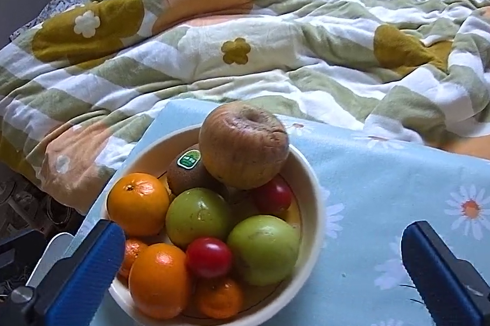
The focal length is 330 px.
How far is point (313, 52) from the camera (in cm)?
68.7
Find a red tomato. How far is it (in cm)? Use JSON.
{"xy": [210, 257], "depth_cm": 21.4}
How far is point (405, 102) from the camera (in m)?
0.478
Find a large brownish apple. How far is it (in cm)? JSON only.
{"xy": [243, 141], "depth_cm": 23.7}
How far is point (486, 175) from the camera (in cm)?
27.0
